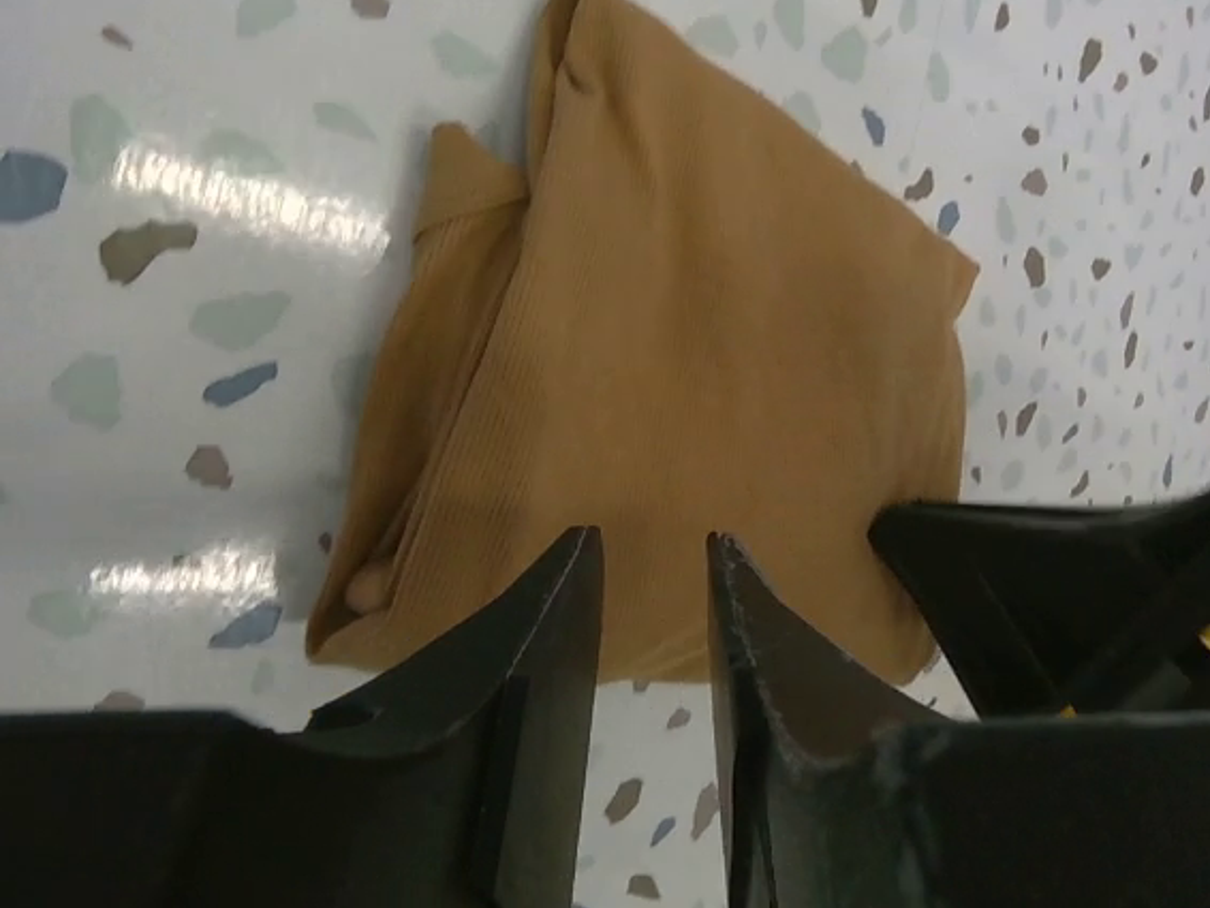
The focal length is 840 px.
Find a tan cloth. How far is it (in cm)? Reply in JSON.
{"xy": [668, 336], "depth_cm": 23.2}
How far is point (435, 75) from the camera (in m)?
0.203
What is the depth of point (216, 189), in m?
0.178
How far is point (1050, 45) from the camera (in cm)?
36.4
